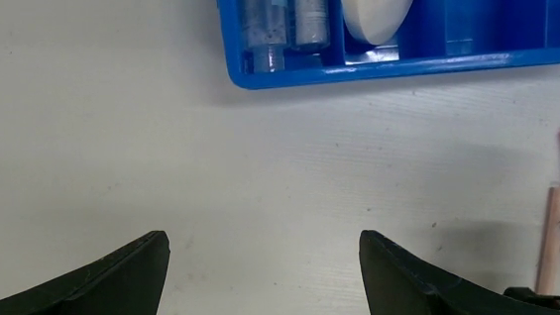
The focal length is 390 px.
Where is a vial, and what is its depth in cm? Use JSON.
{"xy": [314, 6], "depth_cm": 31.9}
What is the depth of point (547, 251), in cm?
40.3
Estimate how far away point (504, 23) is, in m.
0.354
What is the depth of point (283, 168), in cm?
38.3
